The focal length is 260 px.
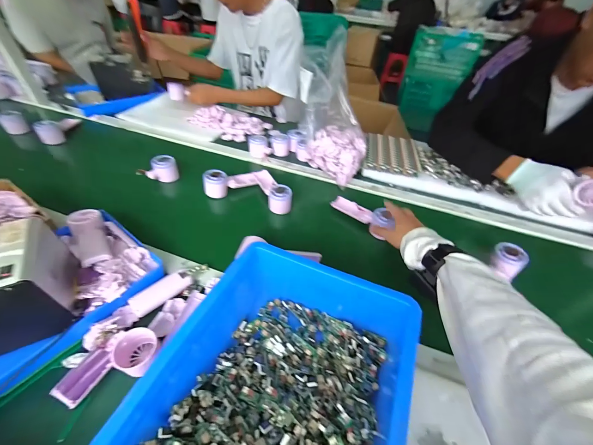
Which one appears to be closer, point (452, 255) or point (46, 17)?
point (452, 255)

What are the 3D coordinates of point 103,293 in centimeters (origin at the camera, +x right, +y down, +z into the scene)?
(-31.1, 11.5, 41.6)

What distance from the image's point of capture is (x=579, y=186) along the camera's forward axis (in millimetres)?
526

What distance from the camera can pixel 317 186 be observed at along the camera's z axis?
869mm

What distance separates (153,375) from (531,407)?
37.3 cm

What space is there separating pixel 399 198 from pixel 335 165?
211 millimetres

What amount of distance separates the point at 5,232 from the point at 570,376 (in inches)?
26.92

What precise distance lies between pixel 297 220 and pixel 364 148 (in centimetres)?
31.9

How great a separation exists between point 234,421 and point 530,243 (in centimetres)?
81.1

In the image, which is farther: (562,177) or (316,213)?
(316,213)

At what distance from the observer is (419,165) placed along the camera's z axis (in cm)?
77.1

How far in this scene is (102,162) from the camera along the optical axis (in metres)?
0.974

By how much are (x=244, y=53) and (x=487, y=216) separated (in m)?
1.089

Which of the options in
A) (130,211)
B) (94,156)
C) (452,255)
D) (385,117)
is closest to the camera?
(452,255)

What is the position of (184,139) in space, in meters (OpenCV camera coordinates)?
(-0.376, -0.280, 0.866)

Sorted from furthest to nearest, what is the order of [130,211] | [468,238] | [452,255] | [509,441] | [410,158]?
[130,211] → [410,158] → [468,238] → [452,255] → [509,441]

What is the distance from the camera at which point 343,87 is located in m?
0.748

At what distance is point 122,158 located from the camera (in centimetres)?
102.7

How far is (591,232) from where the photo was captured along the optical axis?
0.638 metres

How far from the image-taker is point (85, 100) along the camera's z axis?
3.392ft

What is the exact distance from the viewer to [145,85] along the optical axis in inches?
40.75

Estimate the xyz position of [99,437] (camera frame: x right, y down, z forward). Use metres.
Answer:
(-0.182, 0.200, 0.239)
